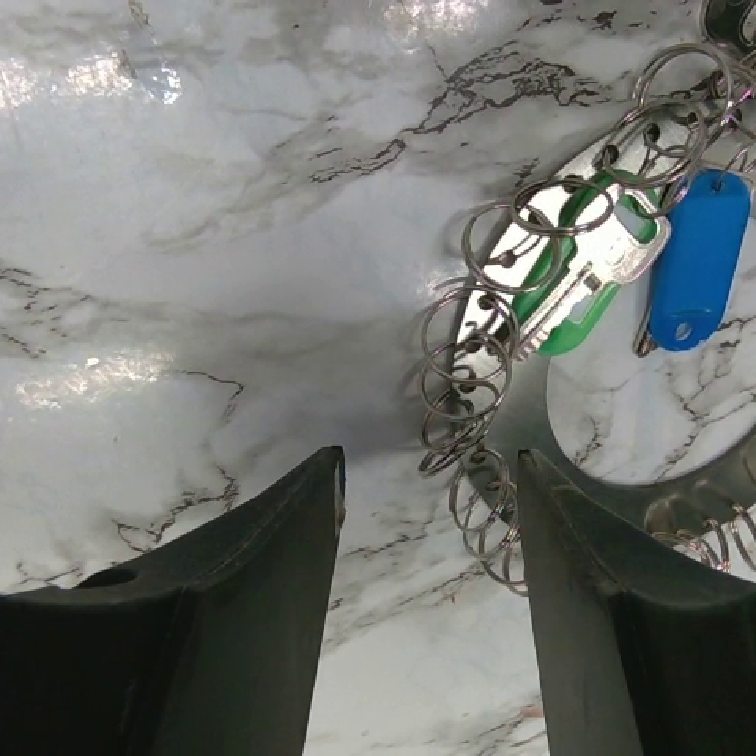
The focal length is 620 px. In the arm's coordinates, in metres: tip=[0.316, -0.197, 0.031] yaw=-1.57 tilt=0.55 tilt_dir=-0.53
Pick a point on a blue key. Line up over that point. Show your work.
Blue key: pixel (693, 274)
Going straight down, the gripper lands at: (412, 432)
Offset right in the image ≈ 0.075 m
Offset up in the image ≈ 0.039 m
Image right, in the arm's axes = (cos(yaw), sin(yaw)) = (cos(-1.57), sin(-1.57)) = (0.001, -1.000)
Image up, in the arm's axes = (-sin(yaw), cos(yaw)) = (1.000, 0.001)
Move = offset right × image right + offset up × image up = 0.075 × (0.001, -1.000) + 0.039 × (1.000, 0.001) = (0.039, -0.075) m
Goal = tip + move = (0.316, -0.197) + (0.039, -0.075) = (0.355, -0.272) m
Length of the move = √(0.039² + (-0.075)²) = 0.085 m
Lined up before moving (within 0.02 m)? 0.085 ≥ 0.02, so no
